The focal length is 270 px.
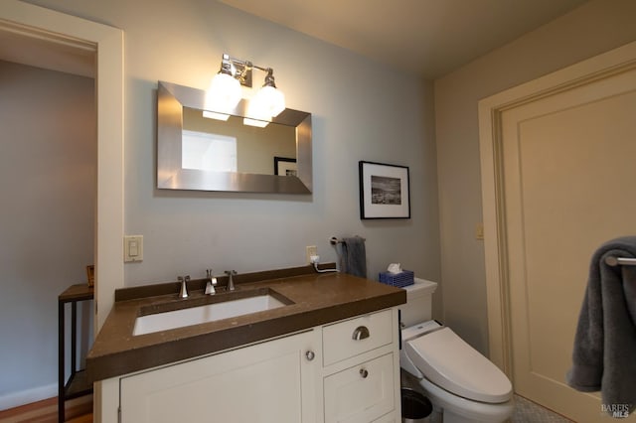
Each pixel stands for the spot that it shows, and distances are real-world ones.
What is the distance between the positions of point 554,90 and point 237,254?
6.68ft

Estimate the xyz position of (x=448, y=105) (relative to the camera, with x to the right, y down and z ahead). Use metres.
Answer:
(1.03, -0.83, 2.10)

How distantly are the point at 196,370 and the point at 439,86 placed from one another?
2.44m

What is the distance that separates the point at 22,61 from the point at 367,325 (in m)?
2.52

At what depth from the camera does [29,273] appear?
172cm

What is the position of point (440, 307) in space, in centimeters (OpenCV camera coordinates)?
(98, 77, 214)

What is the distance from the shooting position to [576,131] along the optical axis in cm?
152

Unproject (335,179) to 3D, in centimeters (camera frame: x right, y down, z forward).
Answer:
(11, -20, 167)

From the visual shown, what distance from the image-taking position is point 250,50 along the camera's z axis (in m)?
1.43

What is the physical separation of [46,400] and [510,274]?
10.4 ft

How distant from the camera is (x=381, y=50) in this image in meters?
1.79

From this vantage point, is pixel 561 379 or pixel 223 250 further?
pixel 561 379

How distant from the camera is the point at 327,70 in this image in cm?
168

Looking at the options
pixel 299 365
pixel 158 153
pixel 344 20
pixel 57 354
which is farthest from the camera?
pixel 57 354

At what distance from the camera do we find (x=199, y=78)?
1303mm

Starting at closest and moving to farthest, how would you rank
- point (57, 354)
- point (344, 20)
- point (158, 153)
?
1. point (158, 153)
2. point (344, 20)
3. point (57, 354)

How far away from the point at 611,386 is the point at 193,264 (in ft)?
4.55

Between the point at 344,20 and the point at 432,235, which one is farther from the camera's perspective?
the point at 432,235

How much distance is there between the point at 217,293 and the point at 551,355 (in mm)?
2000

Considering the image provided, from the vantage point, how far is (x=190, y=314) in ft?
3.64

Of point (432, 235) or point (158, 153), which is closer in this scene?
point (158, 153)

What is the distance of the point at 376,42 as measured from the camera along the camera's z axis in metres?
1.70

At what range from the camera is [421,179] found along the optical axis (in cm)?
210
